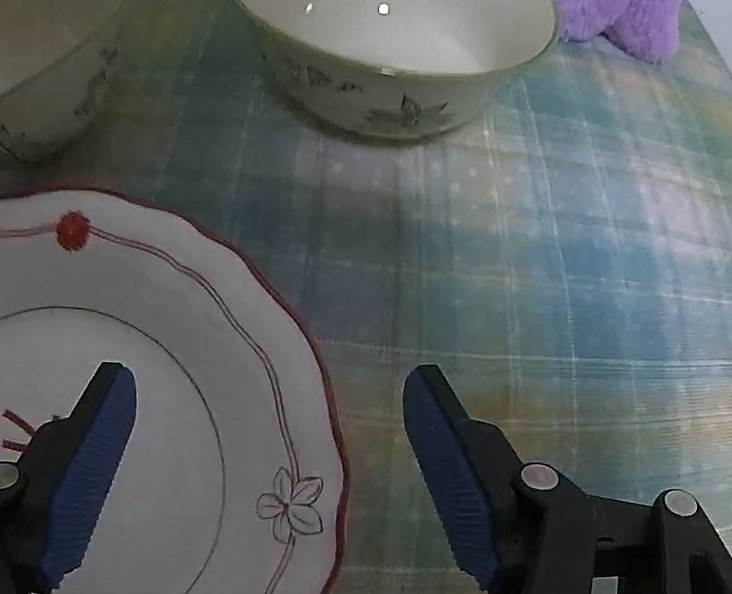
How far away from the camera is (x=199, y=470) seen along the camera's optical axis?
5.58 inches

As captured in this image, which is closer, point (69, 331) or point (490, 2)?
point (69, 331)

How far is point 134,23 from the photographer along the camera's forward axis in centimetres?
22.3

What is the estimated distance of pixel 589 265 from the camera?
0.202 meters

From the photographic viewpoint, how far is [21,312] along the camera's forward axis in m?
0.147

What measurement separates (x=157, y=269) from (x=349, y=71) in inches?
3.20

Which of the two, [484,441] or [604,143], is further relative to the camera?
[604,143]

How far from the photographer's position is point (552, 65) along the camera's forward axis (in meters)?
0.251

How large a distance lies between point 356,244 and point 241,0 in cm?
9.5

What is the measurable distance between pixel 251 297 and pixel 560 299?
0.120 m

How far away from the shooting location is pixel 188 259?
14.3 cm

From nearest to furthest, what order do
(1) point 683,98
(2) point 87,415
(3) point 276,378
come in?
1. (2) point 87,415
2. (3) point 276,378
3. (1) point 683,98

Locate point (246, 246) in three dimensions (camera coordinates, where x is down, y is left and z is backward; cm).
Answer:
(-1.8, 4.3, -18.1)

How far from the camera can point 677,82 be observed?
0.891 feet

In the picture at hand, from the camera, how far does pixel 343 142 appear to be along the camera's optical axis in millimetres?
207

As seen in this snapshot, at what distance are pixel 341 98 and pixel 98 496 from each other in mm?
132

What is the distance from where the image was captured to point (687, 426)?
17.9 cm

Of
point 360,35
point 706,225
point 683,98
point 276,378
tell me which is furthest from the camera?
point 683,98

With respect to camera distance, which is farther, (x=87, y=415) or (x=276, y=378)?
(x=276, y=378)

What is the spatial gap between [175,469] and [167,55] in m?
0.189

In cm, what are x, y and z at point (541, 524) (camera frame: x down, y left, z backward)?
(3.6, -2.9, -7.3)

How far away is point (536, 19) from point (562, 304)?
10.7 centimetres

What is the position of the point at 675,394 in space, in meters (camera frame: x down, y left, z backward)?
(0.043, -0.130, -0.184)
